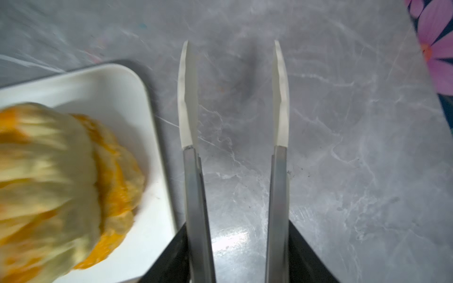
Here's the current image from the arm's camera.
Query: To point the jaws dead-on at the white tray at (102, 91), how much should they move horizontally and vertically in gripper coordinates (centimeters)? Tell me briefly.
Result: It's 14.3 cm left and 5.1 cm up.
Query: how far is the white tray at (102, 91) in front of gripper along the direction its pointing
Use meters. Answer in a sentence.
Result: Only counting the approach direction, the white tray at (102, 91) is forward of the fingertip plane by 0.114 m.
